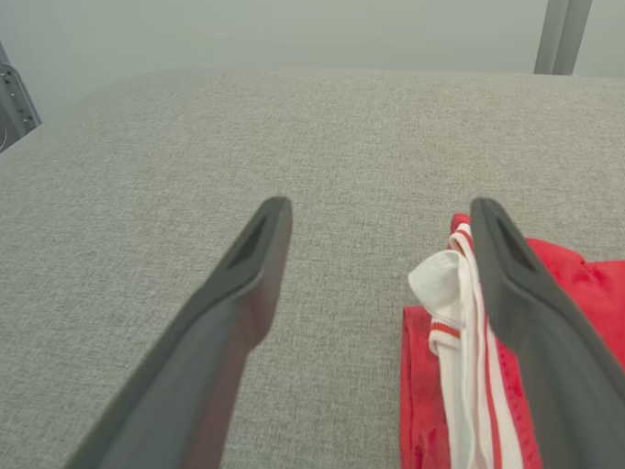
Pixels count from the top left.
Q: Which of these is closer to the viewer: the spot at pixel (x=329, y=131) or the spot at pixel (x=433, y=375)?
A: spot at pixel (x=433, y=375)
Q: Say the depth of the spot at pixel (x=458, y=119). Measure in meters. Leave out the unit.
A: 0.315
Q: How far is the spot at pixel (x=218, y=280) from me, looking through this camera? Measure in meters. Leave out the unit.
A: 0.086
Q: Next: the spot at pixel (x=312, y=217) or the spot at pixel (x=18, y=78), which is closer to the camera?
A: spot at pixel (x=312, y=217)
